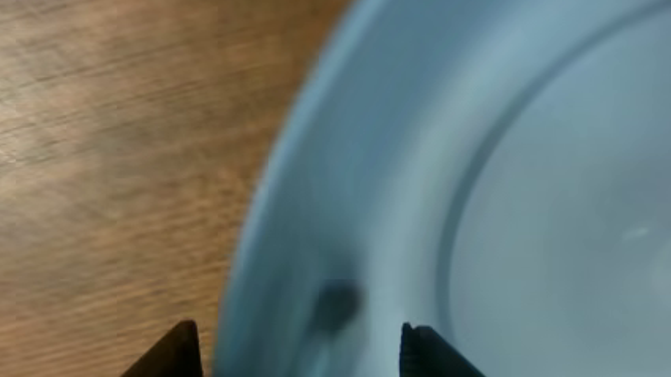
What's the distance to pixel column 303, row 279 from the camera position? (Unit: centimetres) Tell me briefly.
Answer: Maybe 11 cm.
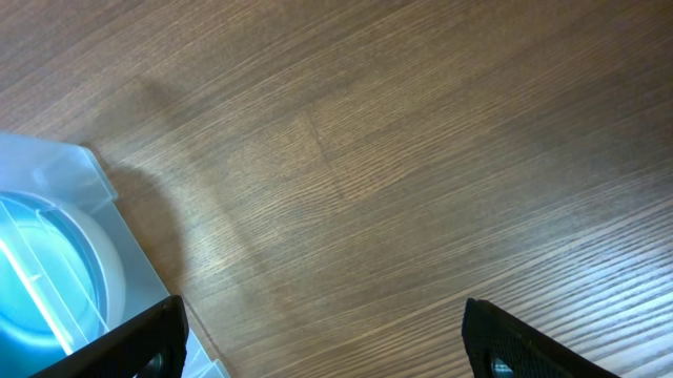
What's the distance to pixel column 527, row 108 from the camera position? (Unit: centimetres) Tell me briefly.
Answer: Maybe 30 cm.
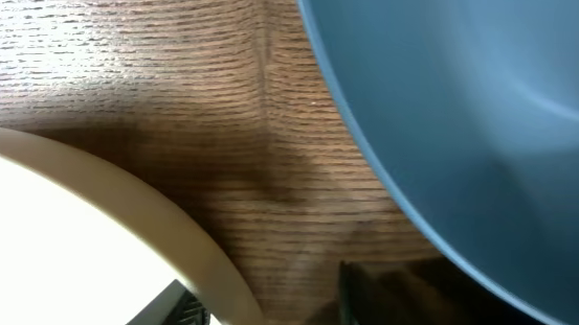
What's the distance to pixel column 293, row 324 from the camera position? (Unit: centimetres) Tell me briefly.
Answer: Maybe 13 cm.
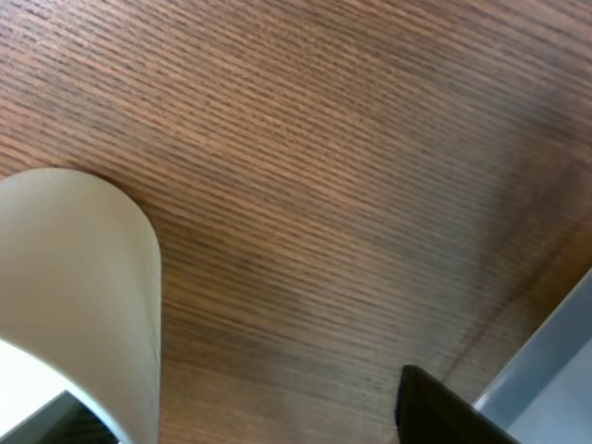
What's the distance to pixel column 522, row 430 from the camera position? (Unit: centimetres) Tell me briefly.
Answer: Maybe 20 cm.
